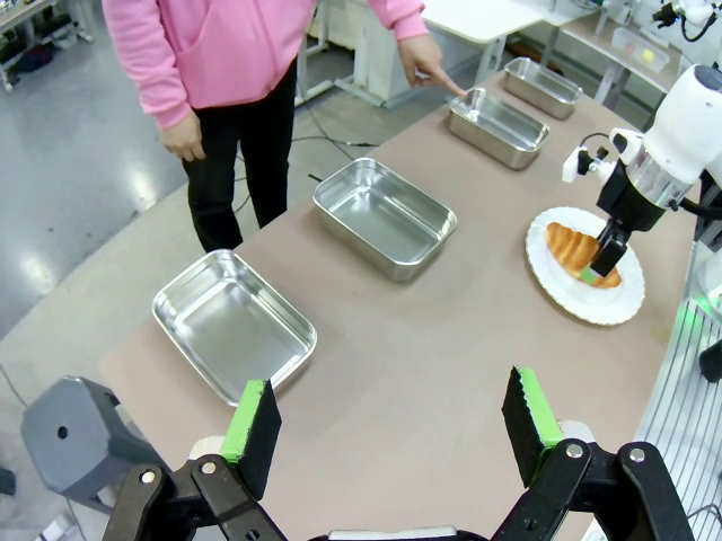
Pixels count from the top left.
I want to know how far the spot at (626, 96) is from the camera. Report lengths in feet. 8.7 ft
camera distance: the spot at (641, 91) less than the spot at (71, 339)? no
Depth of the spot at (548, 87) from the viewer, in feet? 2.9 ft
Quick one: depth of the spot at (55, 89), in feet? 7.9 ft
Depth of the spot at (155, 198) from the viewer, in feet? 5.9 ft
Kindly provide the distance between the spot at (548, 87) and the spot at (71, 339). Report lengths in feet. 6.2 ft
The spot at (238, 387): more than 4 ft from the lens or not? no
